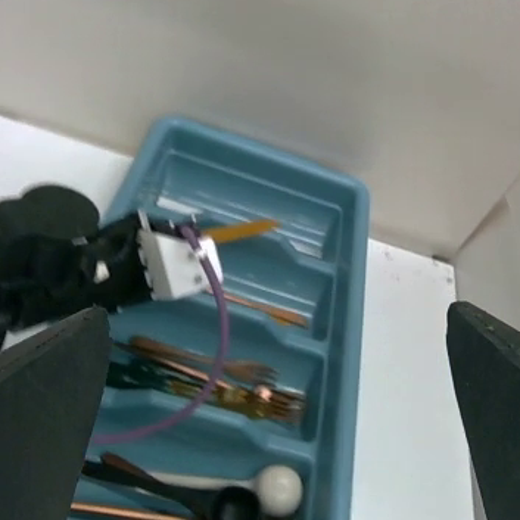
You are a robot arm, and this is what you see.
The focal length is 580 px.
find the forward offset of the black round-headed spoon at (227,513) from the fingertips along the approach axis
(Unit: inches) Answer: 2.5 in.
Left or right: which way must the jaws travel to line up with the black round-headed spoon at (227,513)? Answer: Left.
